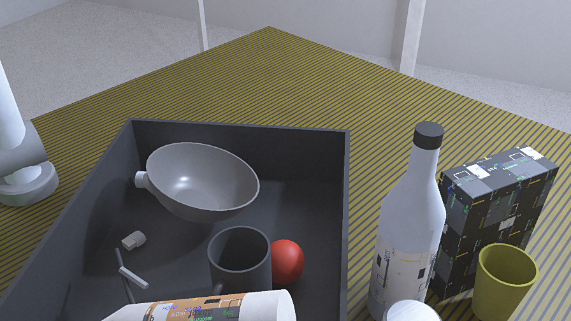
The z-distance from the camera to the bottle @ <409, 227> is 55 centimetres.
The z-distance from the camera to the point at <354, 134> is 104 centimetres.
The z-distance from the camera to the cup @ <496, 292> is 62 centimetres.
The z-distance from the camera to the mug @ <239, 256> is 69 centimetres.
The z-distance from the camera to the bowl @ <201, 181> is 83 centimetres.
